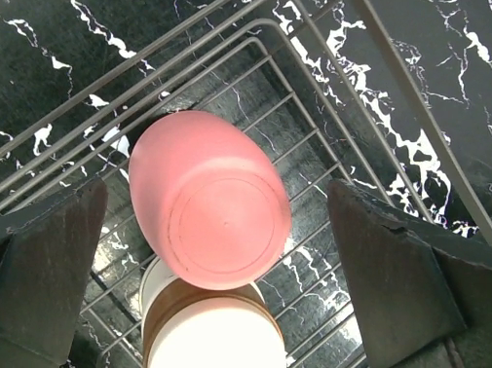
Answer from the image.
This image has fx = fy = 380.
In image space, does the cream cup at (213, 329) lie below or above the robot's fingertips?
Below.

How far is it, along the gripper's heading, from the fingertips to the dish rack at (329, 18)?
Approx. 16.9 centimetres.

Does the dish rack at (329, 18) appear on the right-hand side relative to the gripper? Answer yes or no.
Yes.

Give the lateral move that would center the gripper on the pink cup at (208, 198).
Left 0.4 centimetres.

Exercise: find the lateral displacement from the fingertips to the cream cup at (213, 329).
Left 0.2 centimetres.

